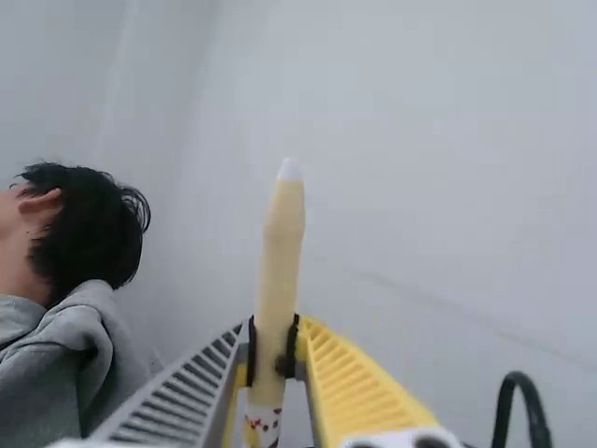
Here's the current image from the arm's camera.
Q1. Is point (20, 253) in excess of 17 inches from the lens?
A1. yes

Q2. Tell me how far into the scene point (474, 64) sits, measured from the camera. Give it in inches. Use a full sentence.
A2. The camera sees point (474, 64) at a depth of 25.7 inches.

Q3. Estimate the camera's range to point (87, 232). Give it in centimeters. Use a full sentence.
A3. The distance from the camera to point (87, 232) is 60.3 centimeters.

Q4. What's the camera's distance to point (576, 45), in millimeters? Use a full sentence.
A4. From the lens, point (576, 45) is about 555 millimeters away.

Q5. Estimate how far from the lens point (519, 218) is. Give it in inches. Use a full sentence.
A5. From the lens, point (519, 218) is about 23.4 inches away.

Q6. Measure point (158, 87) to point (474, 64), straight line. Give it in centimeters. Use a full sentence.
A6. The distance from point (158, 87) to point (474, 64) is 84.8 centimeters.

